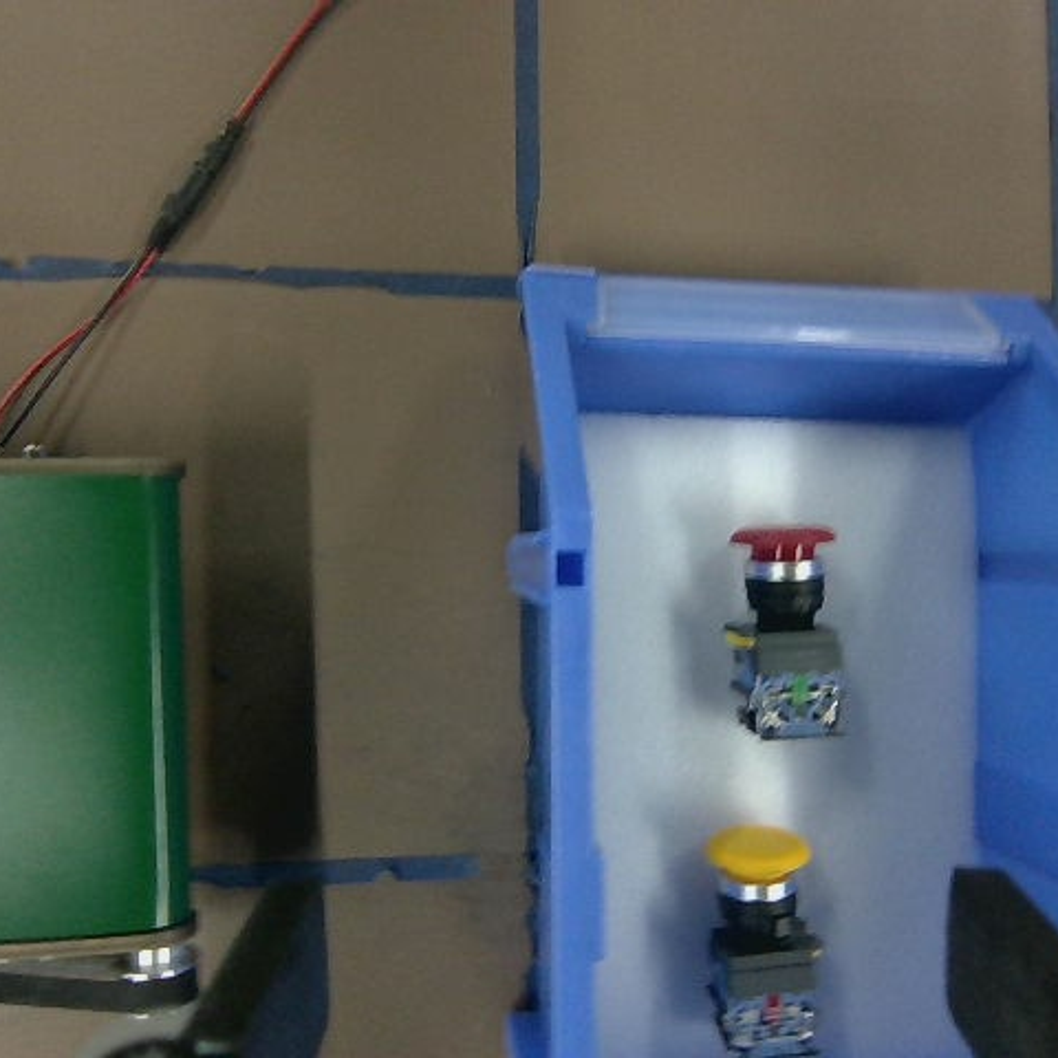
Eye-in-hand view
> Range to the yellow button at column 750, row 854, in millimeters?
376 millimeters
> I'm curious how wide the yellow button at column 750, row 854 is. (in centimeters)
3.7 centimeters
